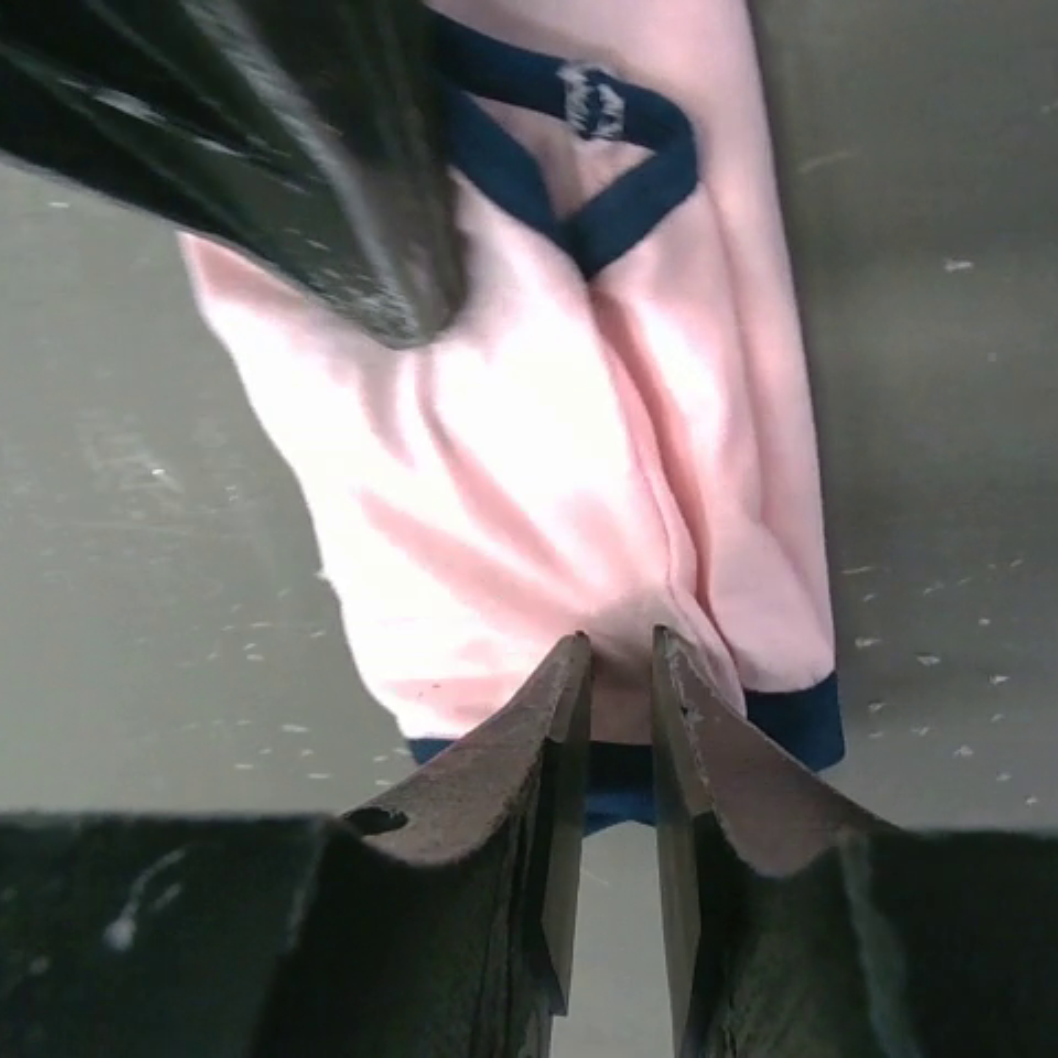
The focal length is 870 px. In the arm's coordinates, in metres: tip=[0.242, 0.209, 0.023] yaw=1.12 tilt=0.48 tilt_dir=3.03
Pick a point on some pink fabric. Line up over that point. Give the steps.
Pink fabric: pixel (591, 461)
Spot straight below the gripper: (622, 653)
Error right in the image ~ -0.003 m
Error up in the image ~ 0.038 m
Image right, in the arm's axes = (cos(yaw), sin(yaw)) = (cos(1.12), sin(1.12)) = (0.436, 0.900)
Image up, in the arm's axes = (-sin(yaw), cos(yaw)) = (-0.900, 0.436)
Move = error right * image right + error up * image up = -0.003 * (0.436, 0.900) + 0.038 * (-0.900, 0.436) = (-0.036, 0.014) m
Target = tip + move = (0.242, 0.209) + (-0.036, 0.014) = (0.206, 0.223) m
Length of the move = sqrt((-0.036)**2 + 0.014**2) = 0.039 m
Lined up to begin with (within 0.02 m)? 0.039 >= 0.02, so no
